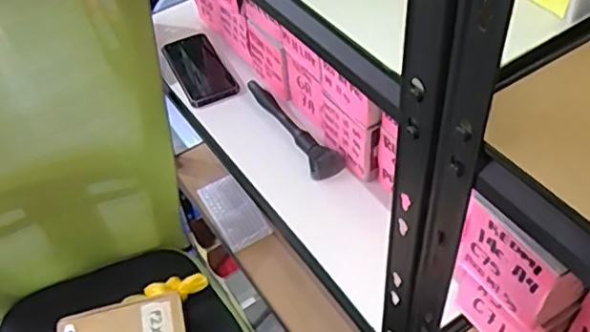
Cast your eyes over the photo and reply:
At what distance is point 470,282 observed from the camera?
23.36 inches

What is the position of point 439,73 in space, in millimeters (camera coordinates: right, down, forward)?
(80, -51, 327)

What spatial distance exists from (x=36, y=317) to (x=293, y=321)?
19.03 inches

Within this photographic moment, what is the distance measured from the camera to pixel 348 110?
700 millimetres

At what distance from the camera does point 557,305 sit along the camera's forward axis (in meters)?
0.503

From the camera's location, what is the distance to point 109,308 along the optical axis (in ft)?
3.268

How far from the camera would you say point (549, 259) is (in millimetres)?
447

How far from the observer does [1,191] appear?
0.933m

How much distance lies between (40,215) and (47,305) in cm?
20.1

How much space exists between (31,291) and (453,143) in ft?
3.217

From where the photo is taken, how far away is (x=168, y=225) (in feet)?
3.689

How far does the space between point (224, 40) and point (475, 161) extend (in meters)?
0.718

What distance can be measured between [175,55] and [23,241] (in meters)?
1.176

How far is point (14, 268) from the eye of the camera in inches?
40.57

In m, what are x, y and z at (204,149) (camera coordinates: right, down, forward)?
(-0.200, -0.037, 1.315)

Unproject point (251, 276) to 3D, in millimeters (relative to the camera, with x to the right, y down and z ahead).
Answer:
(-85, 216, 1163)

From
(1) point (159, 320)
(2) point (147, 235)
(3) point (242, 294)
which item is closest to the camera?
(1) point (159, 320)

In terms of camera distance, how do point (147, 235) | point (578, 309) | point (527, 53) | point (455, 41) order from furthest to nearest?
point (147, 235)
point (578, 309)
point (527, 53)
point (455, 41)

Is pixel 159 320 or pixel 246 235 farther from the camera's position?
pixel 246 235

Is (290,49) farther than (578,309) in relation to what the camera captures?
Yes

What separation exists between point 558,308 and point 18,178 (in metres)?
0.797

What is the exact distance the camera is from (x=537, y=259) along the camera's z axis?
18.00 inches

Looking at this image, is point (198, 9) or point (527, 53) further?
point (198, 9)
